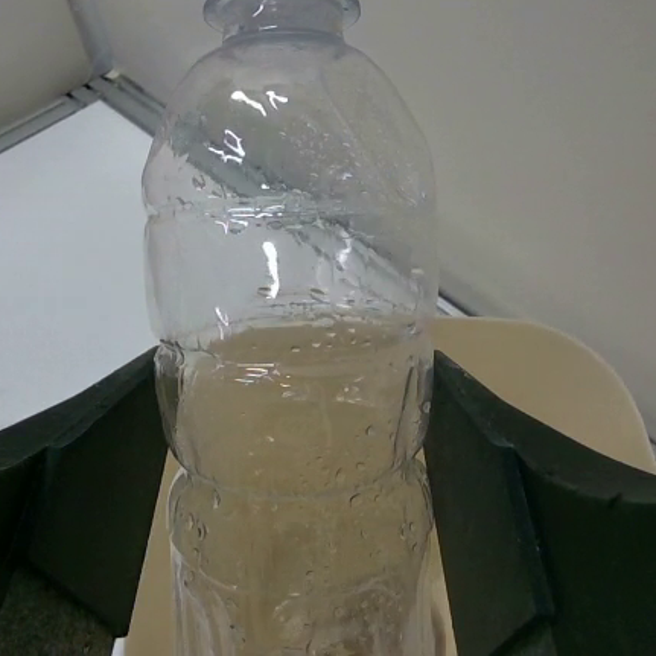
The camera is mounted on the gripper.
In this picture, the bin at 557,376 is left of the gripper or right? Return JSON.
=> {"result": "right"}
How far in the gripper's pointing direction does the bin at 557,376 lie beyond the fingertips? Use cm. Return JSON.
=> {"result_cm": 7.0}
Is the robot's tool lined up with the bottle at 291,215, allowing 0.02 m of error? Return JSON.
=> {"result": false}
